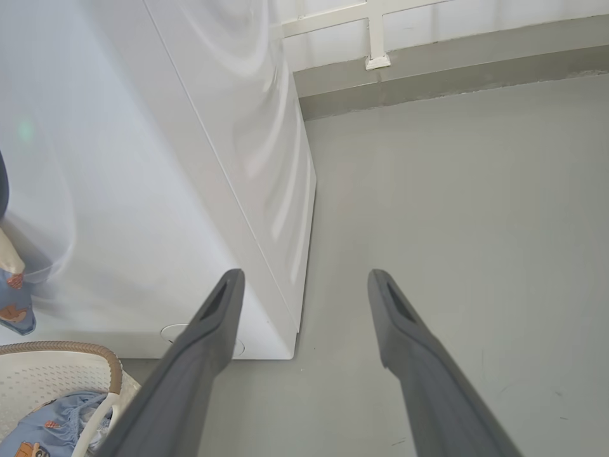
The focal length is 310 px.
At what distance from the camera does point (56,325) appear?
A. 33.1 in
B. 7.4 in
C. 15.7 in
C
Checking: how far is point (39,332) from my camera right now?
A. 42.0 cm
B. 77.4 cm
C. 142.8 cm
A
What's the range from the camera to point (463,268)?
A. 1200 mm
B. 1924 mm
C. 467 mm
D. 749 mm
C
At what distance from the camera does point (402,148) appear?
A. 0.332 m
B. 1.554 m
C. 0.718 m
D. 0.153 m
C
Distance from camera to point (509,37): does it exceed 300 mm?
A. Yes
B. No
A
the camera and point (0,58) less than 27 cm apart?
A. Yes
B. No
A
